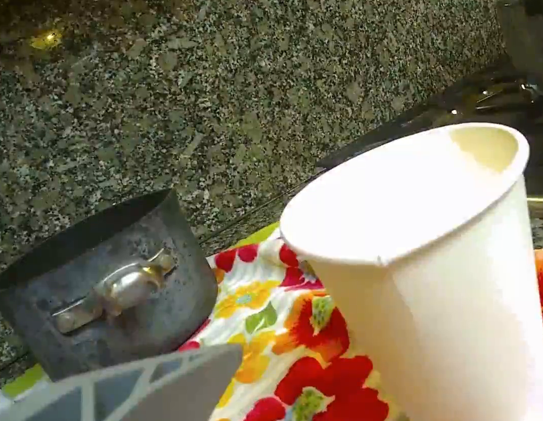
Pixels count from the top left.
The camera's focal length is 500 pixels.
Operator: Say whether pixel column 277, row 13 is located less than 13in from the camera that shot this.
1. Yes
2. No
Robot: 2
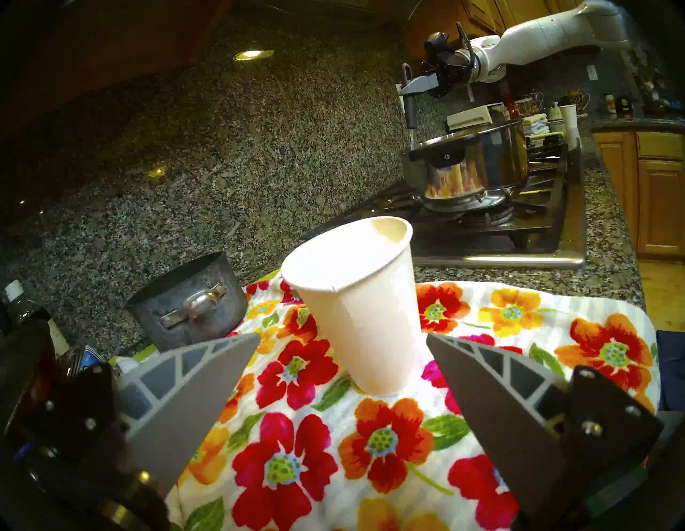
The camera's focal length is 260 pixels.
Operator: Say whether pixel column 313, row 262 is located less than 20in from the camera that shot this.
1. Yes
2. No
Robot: 1
